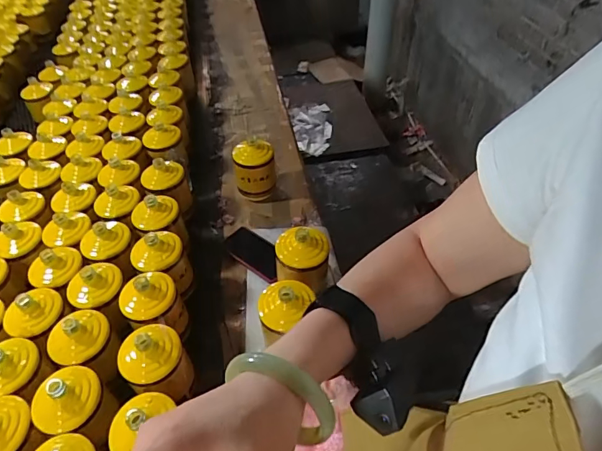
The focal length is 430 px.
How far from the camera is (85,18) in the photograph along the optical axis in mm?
1609

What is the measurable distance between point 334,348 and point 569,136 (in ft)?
0.592

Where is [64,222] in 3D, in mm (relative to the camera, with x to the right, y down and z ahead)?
(-474, -7, 826)

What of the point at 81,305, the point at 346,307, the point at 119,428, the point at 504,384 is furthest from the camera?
the point at 81,305

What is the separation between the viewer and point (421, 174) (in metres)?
2.791

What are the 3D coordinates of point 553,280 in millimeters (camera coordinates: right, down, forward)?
(111, 24, 202)

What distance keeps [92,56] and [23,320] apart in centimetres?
104.0

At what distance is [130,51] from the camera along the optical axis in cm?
141.0

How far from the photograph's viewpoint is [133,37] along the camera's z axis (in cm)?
152.1

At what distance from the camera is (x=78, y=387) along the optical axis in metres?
0.601

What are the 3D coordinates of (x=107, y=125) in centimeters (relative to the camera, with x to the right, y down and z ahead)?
(-51.7, -26.6, 111.1)

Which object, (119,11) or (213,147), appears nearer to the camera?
(213,147)

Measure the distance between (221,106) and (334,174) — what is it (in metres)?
1.037

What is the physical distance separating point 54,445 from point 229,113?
1.106 m

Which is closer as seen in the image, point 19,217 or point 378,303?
point 378,303

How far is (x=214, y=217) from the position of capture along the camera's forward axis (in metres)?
1.059

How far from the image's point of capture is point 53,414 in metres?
0.582

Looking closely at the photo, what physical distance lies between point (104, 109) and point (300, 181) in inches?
23.13

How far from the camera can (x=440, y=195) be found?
261.5 cm

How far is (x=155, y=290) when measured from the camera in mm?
726

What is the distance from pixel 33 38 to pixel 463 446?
201.1 centimetres

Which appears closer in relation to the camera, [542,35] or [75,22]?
[75,22]

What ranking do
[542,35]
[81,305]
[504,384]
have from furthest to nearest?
[542,35], [81,305], [504,384]
